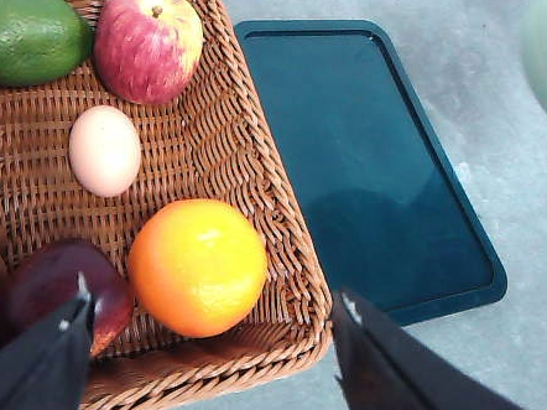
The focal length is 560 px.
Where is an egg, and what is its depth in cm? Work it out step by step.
Position in the image: (105, 139)
Opposite edges: (105, 105), (105, 196)
Size in pixels = 196 - 105 = 91 px
Actual size ≈ 5.8 cm
Distance = focal length * actual size / size in pixels = 560 * 5.8 / 91 = 35.7 cm
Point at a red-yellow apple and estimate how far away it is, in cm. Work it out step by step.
Position in the image: (149, 34)
Opposite edges: (95, 36), (199, 54)
Size in pixels = sqrt((199 - 95)^2 + (54 - 36)^2) = 106 px
Actual size ≈ 6.7 cm
Distance = focal length * actual size / size in pixels = 560 * 6.7 / 106 = 35.4 cm
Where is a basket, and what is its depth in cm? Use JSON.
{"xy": [3, 192], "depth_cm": 34.2}
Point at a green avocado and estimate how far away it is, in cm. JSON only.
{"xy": [22, 37], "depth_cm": 34.0}
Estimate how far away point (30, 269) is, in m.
0.273
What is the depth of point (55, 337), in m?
0.102
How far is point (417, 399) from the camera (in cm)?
8.4
